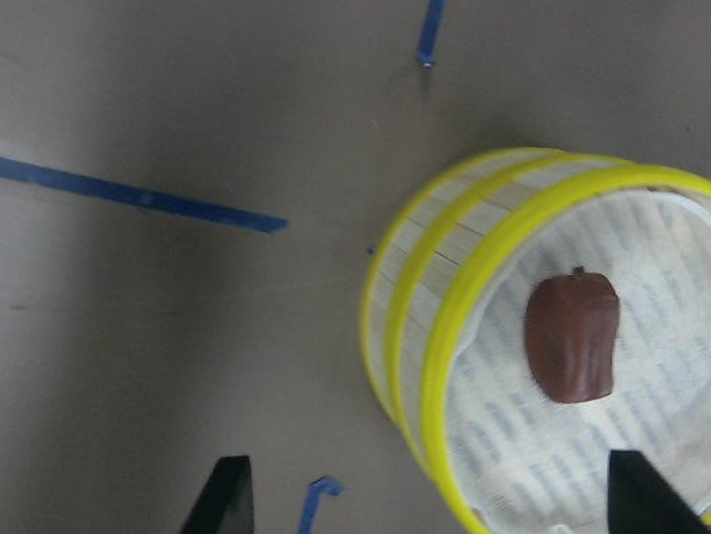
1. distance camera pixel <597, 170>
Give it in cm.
28.9
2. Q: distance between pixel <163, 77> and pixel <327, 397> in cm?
21.6
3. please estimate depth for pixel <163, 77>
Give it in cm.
33.9
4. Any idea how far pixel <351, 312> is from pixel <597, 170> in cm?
17.5
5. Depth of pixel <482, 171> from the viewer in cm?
35.8
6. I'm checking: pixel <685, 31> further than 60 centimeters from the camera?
No
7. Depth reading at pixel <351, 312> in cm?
39.8
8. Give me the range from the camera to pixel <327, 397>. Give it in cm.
40.8
